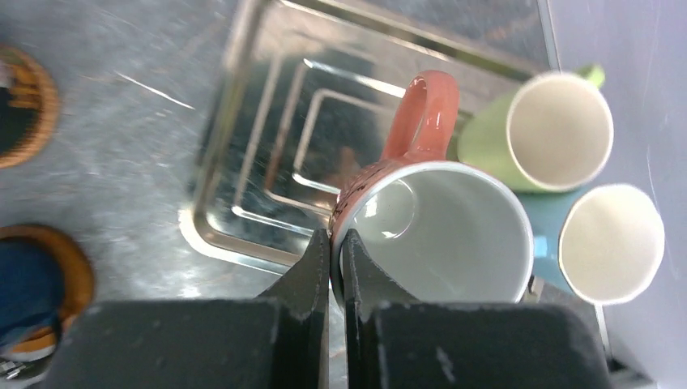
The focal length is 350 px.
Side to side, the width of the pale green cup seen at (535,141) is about 0.075 meters.
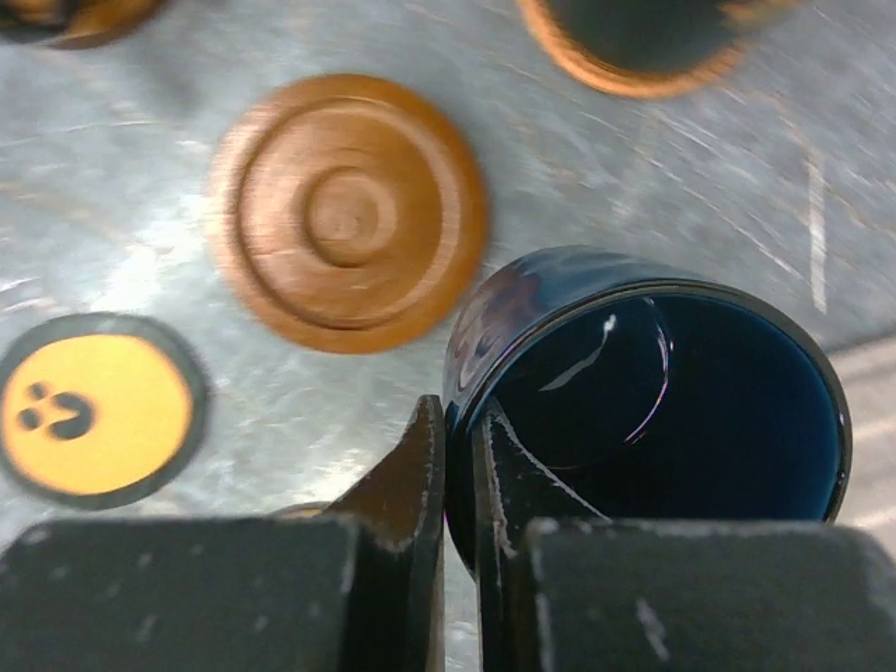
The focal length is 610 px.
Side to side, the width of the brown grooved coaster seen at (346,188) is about 0.108 meters.
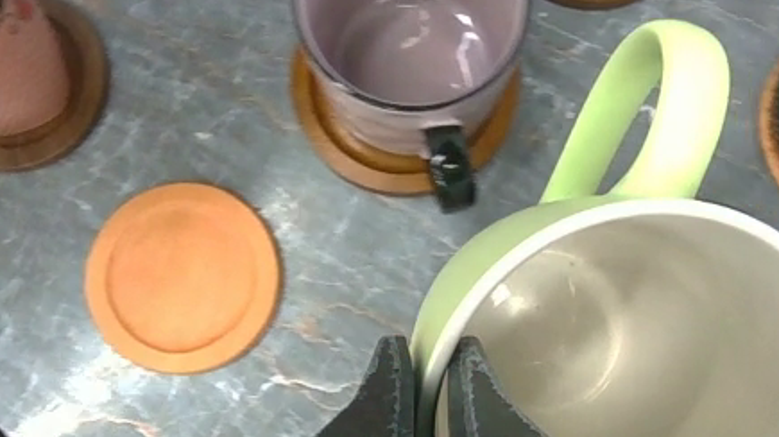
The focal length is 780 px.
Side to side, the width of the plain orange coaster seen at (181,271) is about 0.090 meters.
